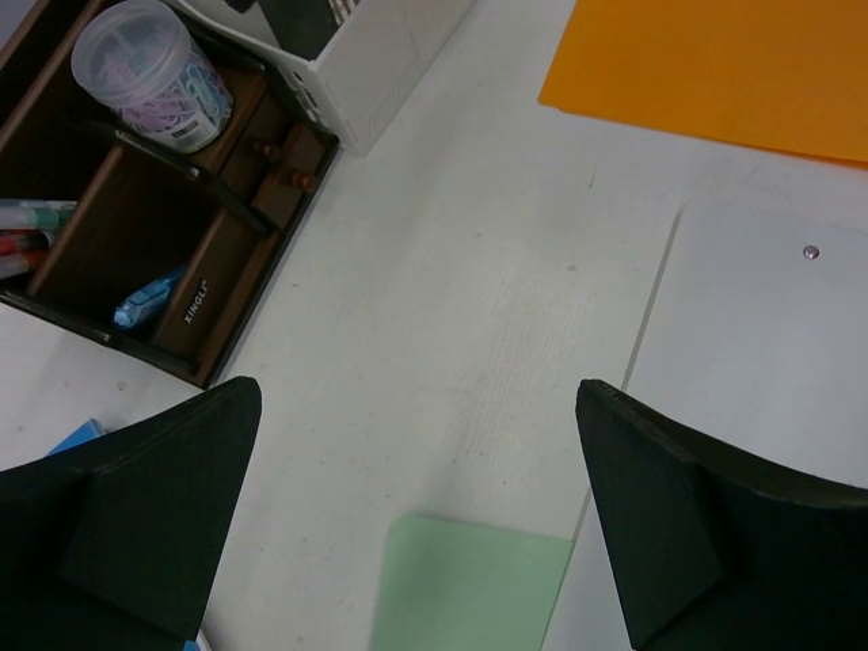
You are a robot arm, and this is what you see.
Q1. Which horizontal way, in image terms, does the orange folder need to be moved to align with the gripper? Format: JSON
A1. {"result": "left"}

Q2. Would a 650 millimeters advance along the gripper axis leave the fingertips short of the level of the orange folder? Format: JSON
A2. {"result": false}

